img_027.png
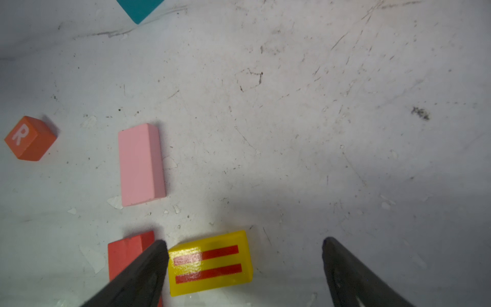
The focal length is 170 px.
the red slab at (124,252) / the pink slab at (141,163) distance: 6.3 cm.
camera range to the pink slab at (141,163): 14.0 cm.
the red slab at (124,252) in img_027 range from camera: 12.8 cm.
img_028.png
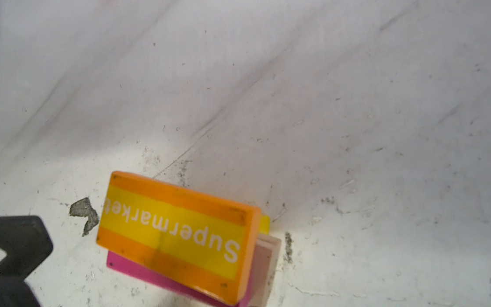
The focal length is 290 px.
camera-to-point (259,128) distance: 18.7 cm.
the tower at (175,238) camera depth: 9.7 cm.
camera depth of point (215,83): 19.9 cm.
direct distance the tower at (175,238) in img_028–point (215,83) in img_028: 12.4 cm.
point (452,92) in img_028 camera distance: 16.6 cm.
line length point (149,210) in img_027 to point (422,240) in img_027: 20.3 cm.
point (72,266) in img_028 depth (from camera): 20.8 cm.
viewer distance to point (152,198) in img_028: 10.1 cm.
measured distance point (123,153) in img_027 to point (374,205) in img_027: 19.8 cm.
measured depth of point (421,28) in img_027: 14.3 cm.
